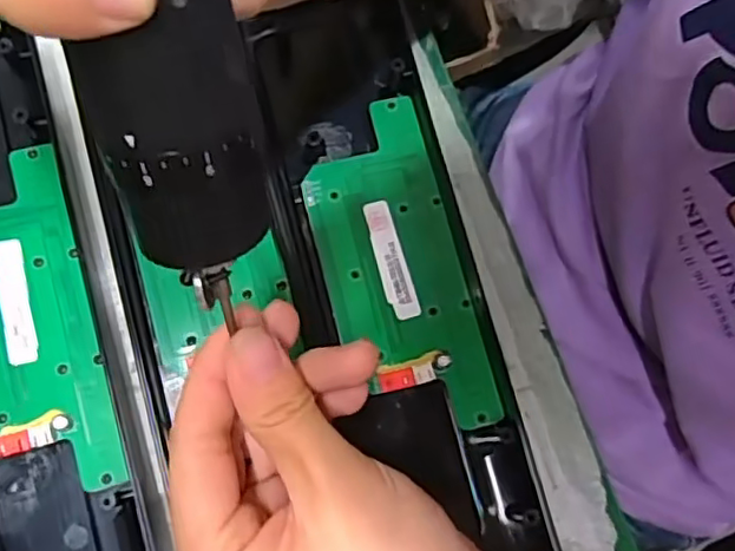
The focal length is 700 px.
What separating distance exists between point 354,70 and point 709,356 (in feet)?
0.621

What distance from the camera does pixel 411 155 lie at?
0.293 m

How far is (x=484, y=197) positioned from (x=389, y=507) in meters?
0.163

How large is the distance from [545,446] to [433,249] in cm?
9.1

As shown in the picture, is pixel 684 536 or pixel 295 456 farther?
pixel 684 536

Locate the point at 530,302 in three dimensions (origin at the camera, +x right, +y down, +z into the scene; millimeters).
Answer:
(68, 12, 298)

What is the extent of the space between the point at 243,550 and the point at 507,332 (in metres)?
0.154

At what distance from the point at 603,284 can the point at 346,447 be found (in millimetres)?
218

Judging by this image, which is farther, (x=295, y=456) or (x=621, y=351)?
(x=621, y=351)

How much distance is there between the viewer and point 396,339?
0.274m

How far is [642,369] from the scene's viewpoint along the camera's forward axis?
36.1 cm

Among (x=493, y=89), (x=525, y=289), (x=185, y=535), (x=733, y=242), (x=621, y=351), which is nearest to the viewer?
(x=185, y=535)

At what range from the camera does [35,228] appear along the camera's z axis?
27.6cm

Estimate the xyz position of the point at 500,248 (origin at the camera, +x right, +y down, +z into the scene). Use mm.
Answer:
(57, -11, 305)

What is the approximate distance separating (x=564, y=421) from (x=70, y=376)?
0.642ft

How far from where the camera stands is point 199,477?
18.5cm

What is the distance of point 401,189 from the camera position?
28.9 cm

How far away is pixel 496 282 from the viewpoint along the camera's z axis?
0.299 m

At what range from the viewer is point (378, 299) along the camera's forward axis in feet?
0.911

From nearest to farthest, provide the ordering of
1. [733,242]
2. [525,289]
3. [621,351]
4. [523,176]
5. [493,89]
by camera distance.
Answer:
[733,242], [525,289], [621,351], [523,176], [493,89]

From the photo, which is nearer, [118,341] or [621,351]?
[118,341]

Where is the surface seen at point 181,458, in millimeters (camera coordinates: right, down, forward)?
(-51, 50, 189)

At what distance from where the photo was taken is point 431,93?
318 millimetres
